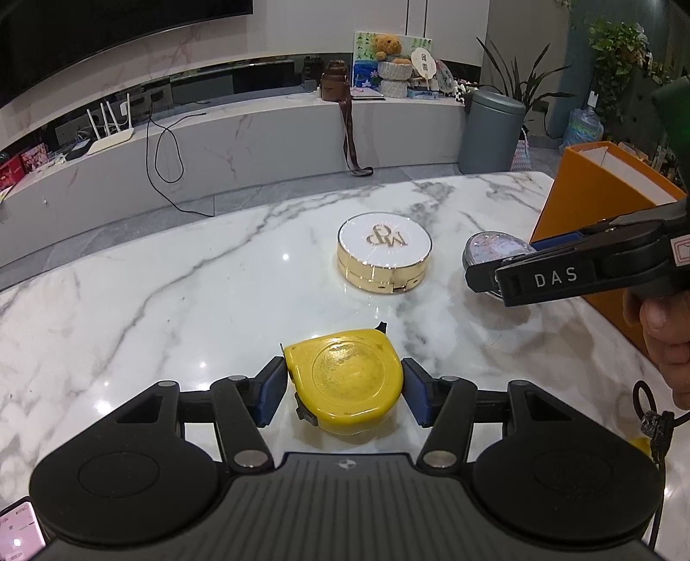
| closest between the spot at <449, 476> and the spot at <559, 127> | the spot at <449, 476> |
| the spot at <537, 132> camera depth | 69.0 inches |
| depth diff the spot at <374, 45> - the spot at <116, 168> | 7.8 inches |
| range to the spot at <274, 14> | 36.1 inches |
